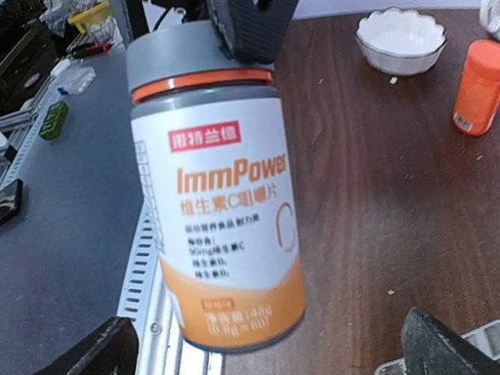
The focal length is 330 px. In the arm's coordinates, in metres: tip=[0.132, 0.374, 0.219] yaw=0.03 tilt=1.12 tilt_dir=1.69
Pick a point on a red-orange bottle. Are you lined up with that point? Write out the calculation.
Red-orange bottle: at (488, 62)
Spot straight below the gripper: (274, 342)
Error right in the picture: about 0.221 m
Error up in the picture: about 0.241 m
Picture right, in the arm's axes = (cos(yaw), sin(yaw)) = (cos(0.03), sin(0.03)) = (1.000, 0.030)
Picture up, in the arm's axes = (-sin(yaw), cos(yaw)) = (-0.030, 1.000)
Move = error right * picture right + error up * picture up = 0.221 * (1.000, 0.030) + 0.241 * (-0.030, 1.000) = (0.214, 0.248) m
Goal = tip + move = (0.132, 0.374) + (0.214, 0.248) = (0.346, 0.622) m
Length of the move = sqrt(0.214^2 + 0.248^2) = 0.328 m
Lined up (within 0.02 m)? 0.328 >= 0.02, so no
